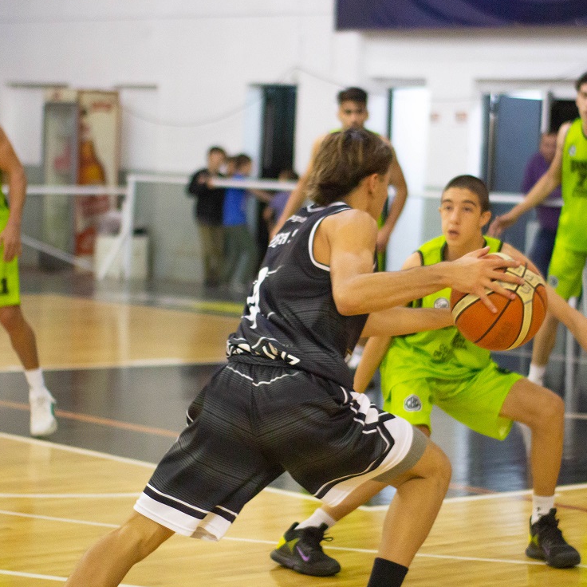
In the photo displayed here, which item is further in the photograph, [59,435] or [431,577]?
[59,435]

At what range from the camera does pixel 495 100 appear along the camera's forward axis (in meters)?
28.4

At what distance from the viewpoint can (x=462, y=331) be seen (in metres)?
7.64

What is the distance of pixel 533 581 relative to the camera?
8.77 meters

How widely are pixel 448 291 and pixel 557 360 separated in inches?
447

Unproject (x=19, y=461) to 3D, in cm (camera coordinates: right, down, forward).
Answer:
(-128, 79, 1202)

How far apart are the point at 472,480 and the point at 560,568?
9.47ft

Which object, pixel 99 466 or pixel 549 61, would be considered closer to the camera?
pixel 99 466

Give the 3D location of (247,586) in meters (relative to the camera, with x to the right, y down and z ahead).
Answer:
(-0.15, 0.97, 8.45)

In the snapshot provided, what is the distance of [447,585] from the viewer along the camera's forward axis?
863 centimetres

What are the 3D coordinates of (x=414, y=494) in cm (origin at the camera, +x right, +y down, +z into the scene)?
(34, 57, 723)

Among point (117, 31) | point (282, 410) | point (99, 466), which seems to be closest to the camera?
point (282, 410)

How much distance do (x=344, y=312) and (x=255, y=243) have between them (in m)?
22.0

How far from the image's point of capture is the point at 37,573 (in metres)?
8.49

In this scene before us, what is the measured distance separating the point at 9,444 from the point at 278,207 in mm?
15649

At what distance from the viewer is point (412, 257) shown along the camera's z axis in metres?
9.40

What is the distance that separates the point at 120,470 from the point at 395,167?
14.8ft

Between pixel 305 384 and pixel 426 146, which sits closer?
pixel 305 384

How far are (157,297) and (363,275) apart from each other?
21.8m

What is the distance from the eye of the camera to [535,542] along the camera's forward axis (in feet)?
30.5

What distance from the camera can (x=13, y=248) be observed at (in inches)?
499

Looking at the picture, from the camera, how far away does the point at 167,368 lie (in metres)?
18.2

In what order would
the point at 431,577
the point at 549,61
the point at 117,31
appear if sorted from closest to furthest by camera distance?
the point at 431,577, the point at 549,61, the point at 117,31
